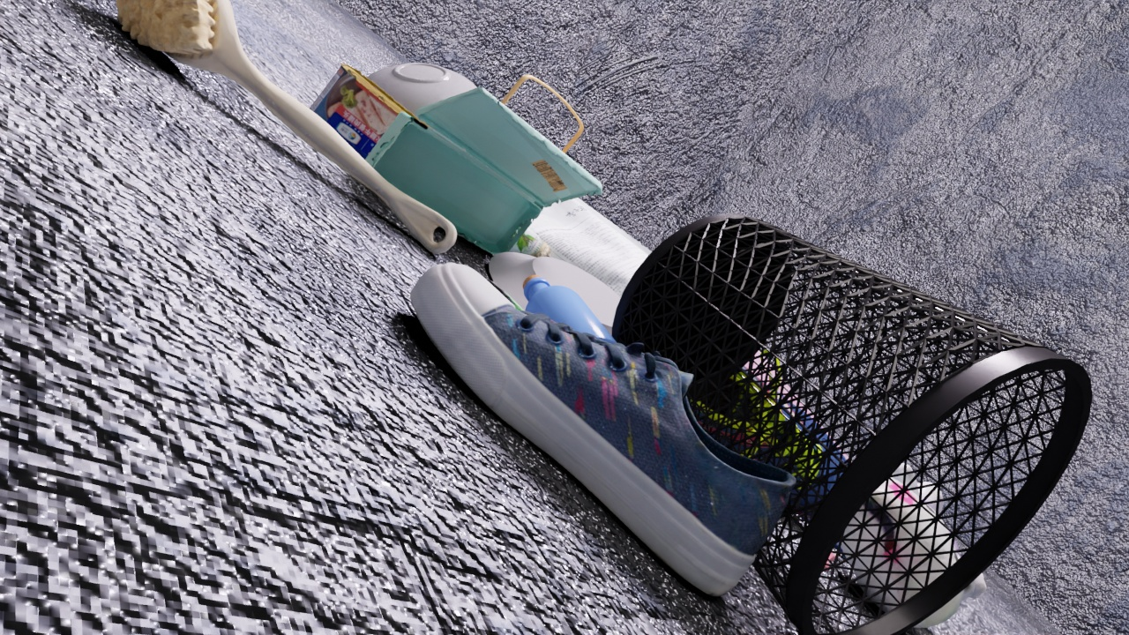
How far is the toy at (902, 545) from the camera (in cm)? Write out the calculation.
Edge pixels: (868, 500), (954, 613)
Real size ~ 13.0 cm
Size in pixels = sqrt((954 - 868)**2 + (613 - 500)**2) = 142 px
Focal length ~ 810 px
Distance from the camera = focal length * real size / size in pixels = 810 * 13.0 / 142 = 74.2 cm
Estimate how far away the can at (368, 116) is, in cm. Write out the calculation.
Edge pixels: (311, 106), (413, 118)
Real size ~ 8.9 cm
Size in pixels = sqrt((413 - 311)**2 + (118 - 106)**2) = 103 px
Distance from the camera = focal length * real size / size in pixels = 810 * 8.9 / 103 = 70.0 cm
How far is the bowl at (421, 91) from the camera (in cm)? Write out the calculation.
Edge pixels: (368, 75), (475, 88)
Real size ~ 10.6 cm
Size in pixels = sqrt((475 - 368)**2 + (88 - 75)**2) = 108 px
Distance from the camera = focal length * real size / size in pixels = 810 * 10.6 / 108 = 79.5 cm
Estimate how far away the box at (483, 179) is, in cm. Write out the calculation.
Edge pixels: (367, 157), (601, 191)
Real size ~ 20.4 cm
Size in pixels = sqrt((601 - 367)**2 + (191 - 157)**2) = 236 px
Distance from the camera = focal length * real size / size in pixels = 810 * 20.4 / 236 = 70.0 cm
